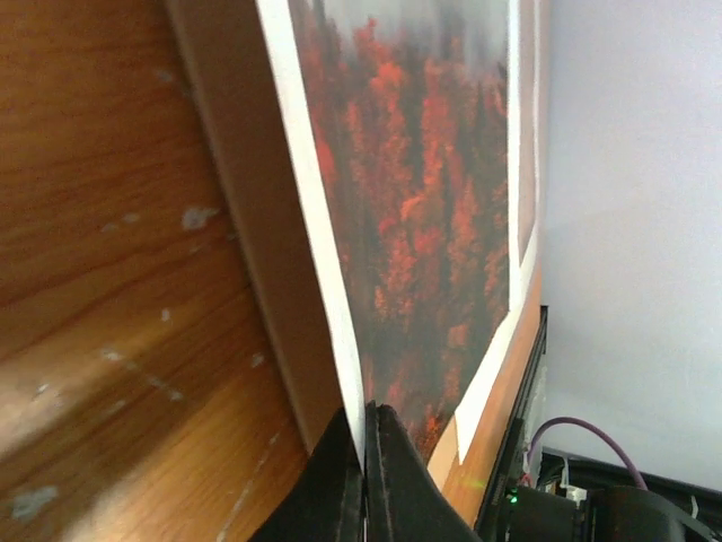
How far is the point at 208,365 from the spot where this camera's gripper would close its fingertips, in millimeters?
37

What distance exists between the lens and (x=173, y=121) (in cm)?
8.5

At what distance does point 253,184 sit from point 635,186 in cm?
55.5

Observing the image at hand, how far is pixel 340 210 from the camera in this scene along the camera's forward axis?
0.414 feet

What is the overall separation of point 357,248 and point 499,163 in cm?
20.5

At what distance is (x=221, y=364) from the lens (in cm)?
10.1

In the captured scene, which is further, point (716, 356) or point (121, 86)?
point (716, 356)

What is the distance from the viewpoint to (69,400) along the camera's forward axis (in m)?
0.07

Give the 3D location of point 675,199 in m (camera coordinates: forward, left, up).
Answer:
(0.504, -0.367, 0.084)

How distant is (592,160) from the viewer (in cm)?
52.5

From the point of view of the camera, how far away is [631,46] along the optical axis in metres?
0.46

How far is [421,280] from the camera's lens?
7.42 inches

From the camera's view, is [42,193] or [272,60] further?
[272,60]

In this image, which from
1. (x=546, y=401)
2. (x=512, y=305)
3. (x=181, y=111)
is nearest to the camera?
(x=181, y=111)

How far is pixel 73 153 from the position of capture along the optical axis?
2.74 inches

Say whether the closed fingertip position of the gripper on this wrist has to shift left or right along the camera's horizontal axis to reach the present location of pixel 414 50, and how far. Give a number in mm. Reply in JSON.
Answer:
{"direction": "right", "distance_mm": 20}

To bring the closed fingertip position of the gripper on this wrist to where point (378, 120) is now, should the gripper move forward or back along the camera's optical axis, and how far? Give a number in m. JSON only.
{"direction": "forward", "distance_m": 0.049}

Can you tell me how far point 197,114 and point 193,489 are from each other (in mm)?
81

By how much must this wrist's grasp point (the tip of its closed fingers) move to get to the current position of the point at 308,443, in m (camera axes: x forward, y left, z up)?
(0.032, 0.015, -0.014)

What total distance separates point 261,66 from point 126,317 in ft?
0.18

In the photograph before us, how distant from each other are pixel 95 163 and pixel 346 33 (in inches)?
3.21

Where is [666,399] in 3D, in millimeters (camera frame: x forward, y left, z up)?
(604, -428, -175)

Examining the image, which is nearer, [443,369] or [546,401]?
[443,369]

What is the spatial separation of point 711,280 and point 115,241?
64.4cm

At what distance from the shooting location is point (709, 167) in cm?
47.9

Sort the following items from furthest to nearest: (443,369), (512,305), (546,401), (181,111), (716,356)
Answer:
1. (546,401)
2. (716,356)
3. (512,305)
4. (443,369)
5. (181,111)

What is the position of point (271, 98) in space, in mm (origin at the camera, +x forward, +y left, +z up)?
(89, 17, 35)
